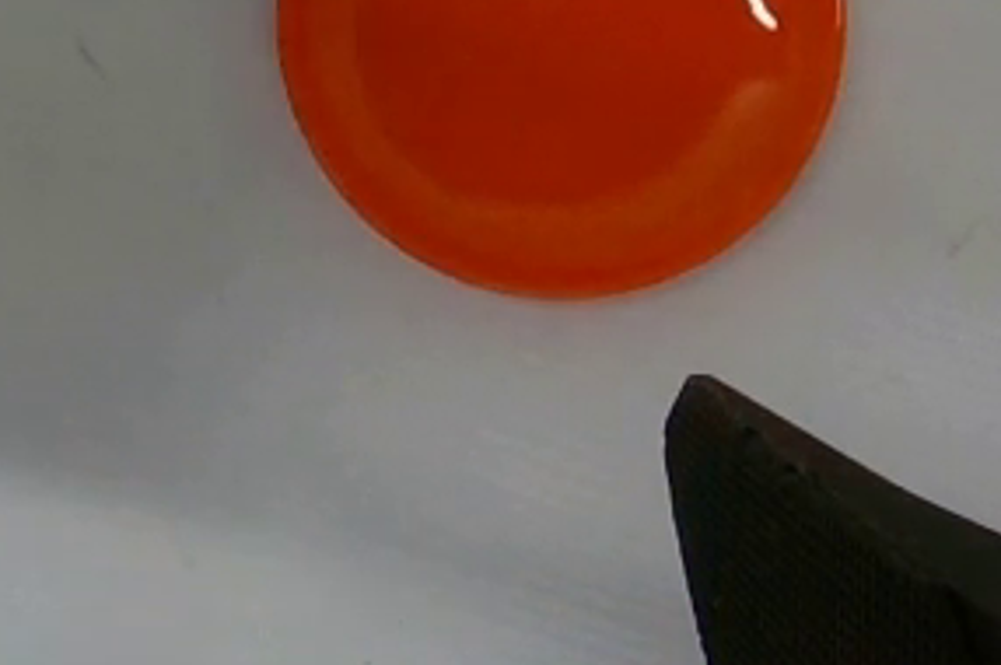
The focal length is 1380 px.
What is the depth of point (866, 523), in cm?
9.9
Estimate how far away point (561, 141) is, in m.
0.373
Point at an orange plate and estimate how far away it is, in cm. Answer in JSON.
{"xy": [561, 8], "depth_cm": 37.4}
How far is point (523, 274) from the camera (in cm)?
36.9
